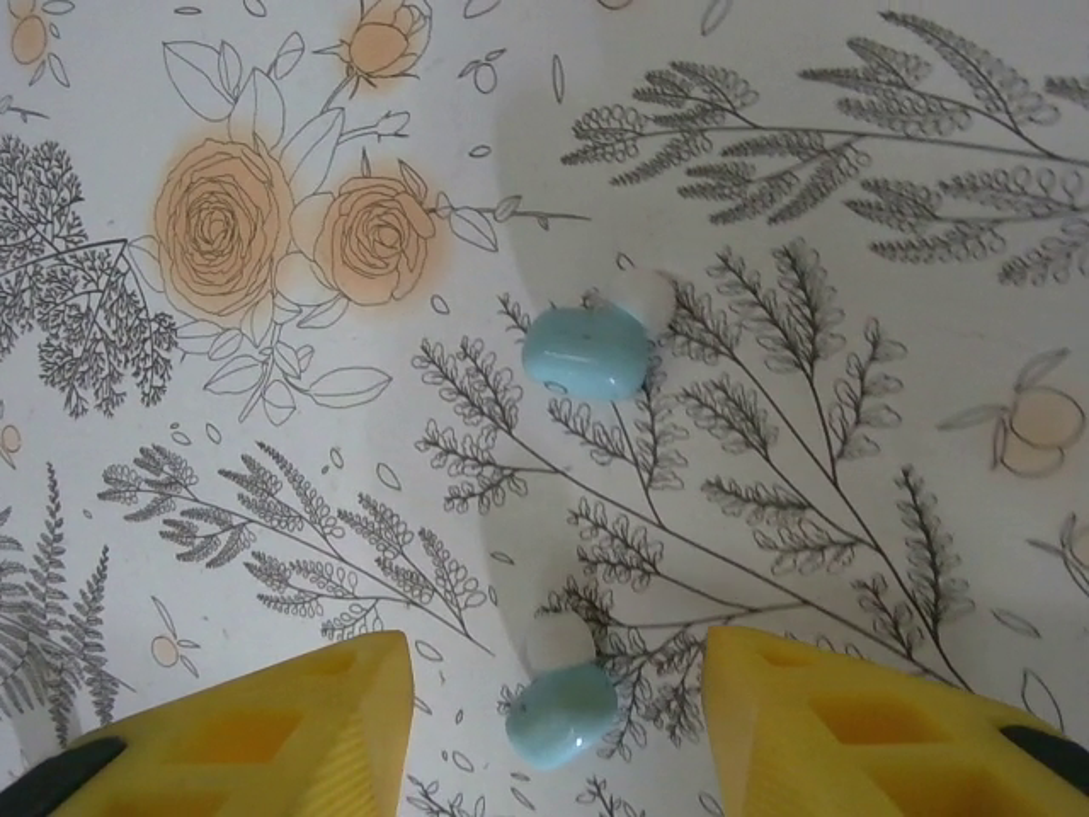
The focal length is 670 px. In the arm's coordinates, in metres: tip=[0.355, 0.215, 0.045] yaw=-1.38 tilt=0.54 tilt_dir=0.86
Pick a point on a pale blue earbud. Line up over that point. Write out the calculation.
Pale blue earbud: at (564, 708)
Going straight down, the gripper lands at: (614, 597)
Offset right in the picture ≈ -0.005 m
Offset up in the picture ≈ -0.016 m
Picture right, in the arm's axes = (cos(yaw), sin(yaw)) = (cos(-1.38), sin(-1.38)) = (0.190, -0.982)
Picture up, in the arm's axes = (-sin(yaw), cos(yaw)) = (0.982, 0.190)
Move = offset right * picture right + offset up * picture up = -0.005 * (0.190, -0.982) + (-0.016) * (0.982, 0.190) = (-0.017, 0.002) m
New position = tip + move = (0.355, 0.215) + (-0.017, 0.002) = (0.338, 0.217) m
Distance to move = sqrt((-0.017)^2 + 0.002^2) = 0.017 m
Lined up already (within 0.02 m)? 0.017 < 0.02, so yes
